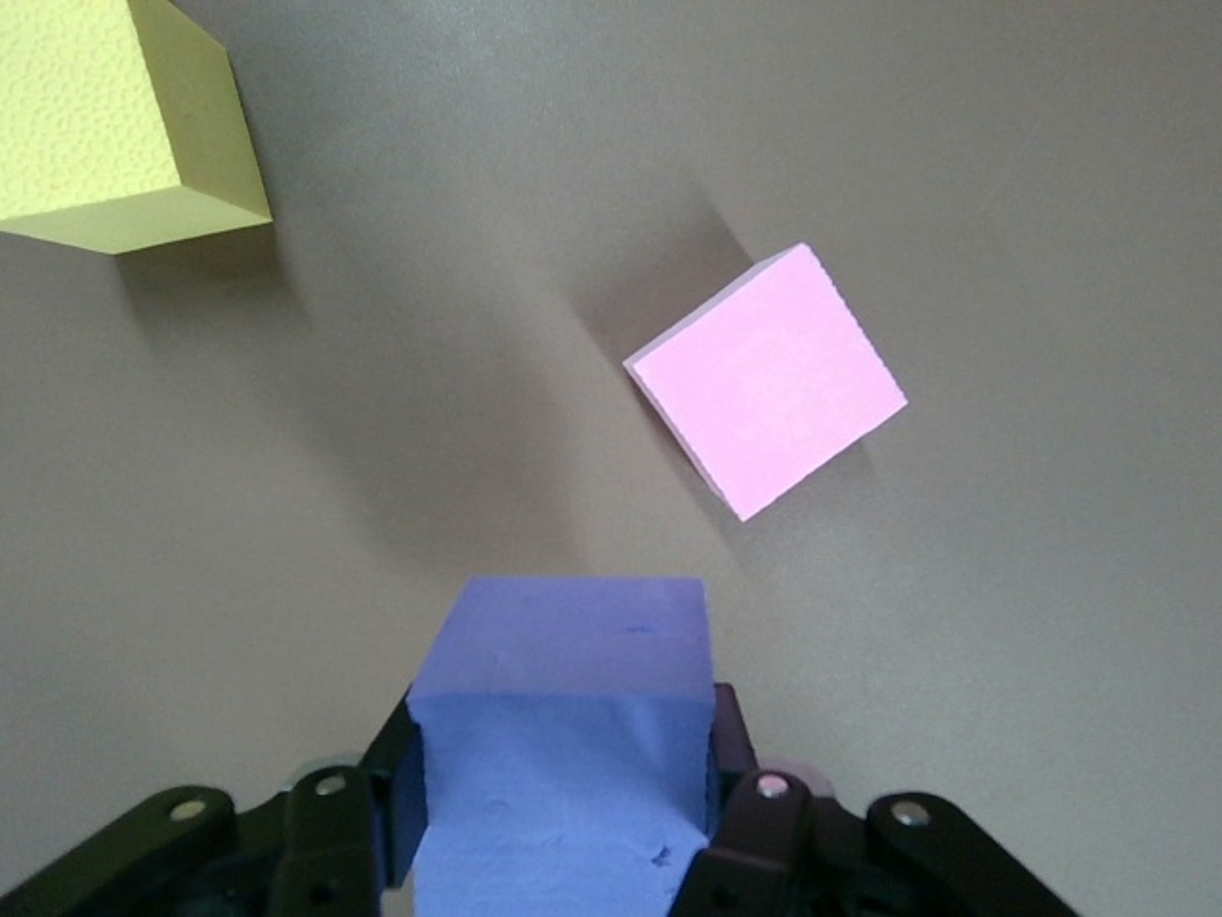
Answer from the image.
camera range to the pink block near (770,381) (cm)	22
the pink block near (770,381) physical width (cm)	6
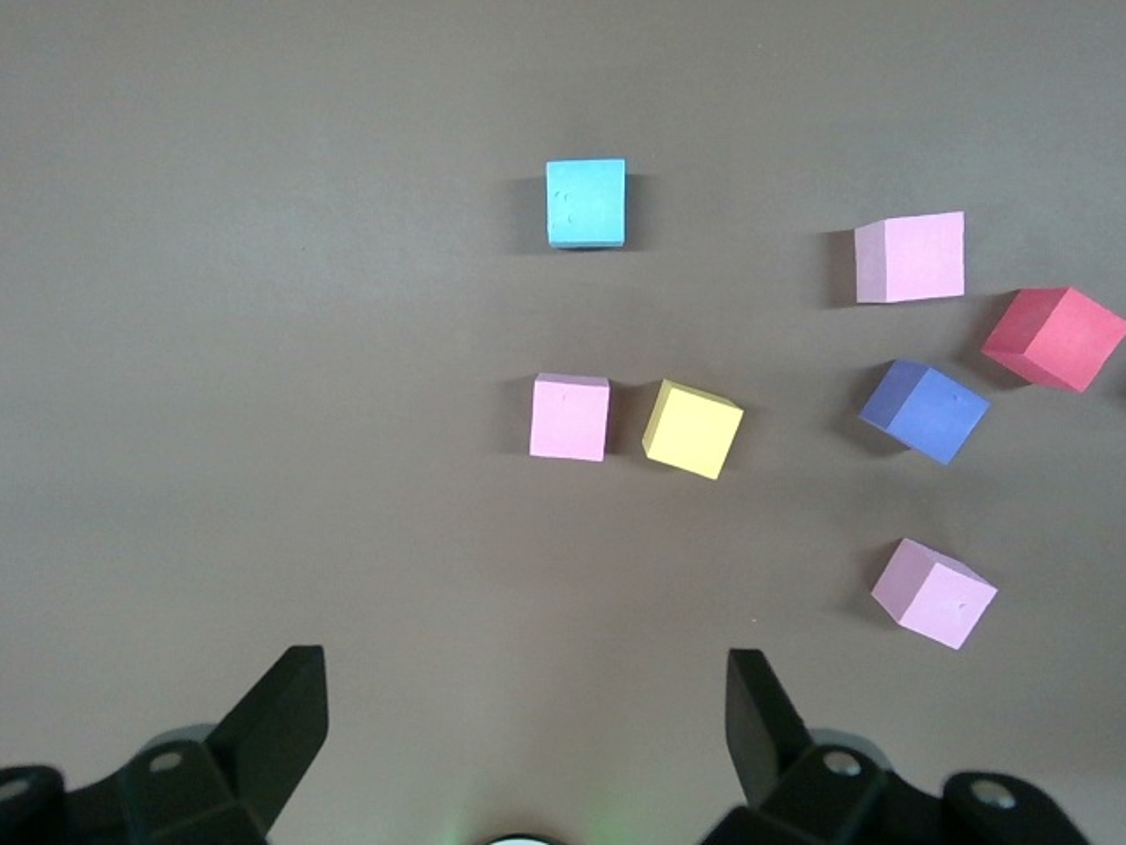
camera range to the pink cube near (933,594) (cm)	57
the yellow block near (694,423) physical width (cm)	7
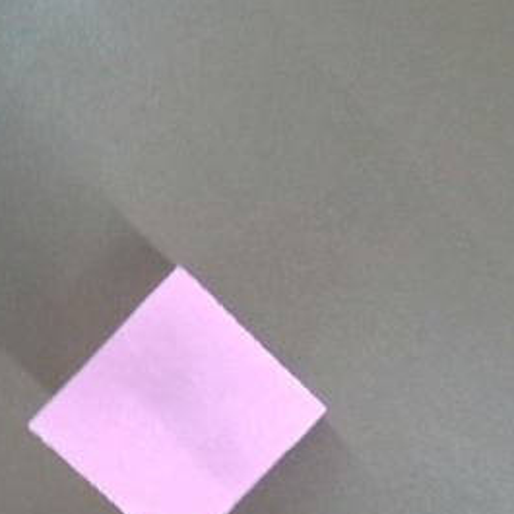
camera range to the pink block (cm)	21
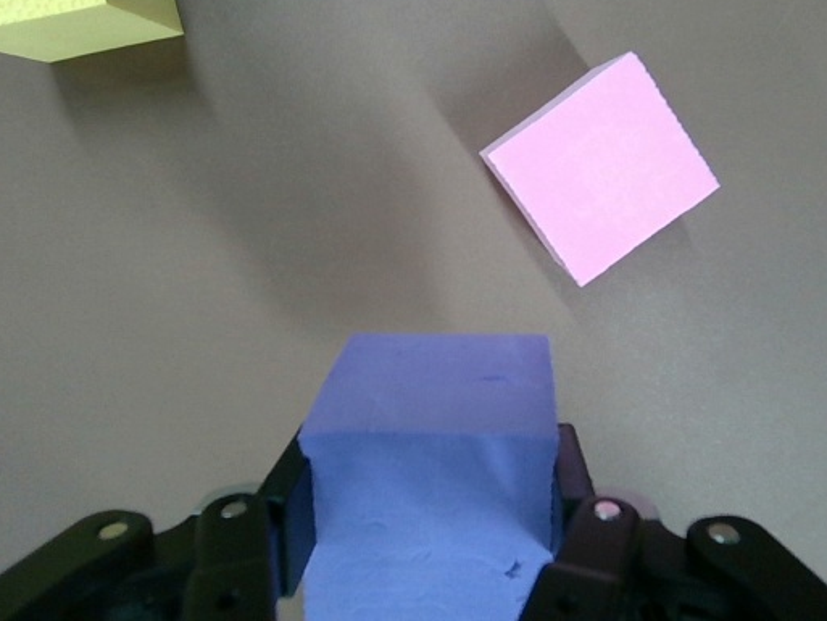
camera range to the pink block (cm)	22
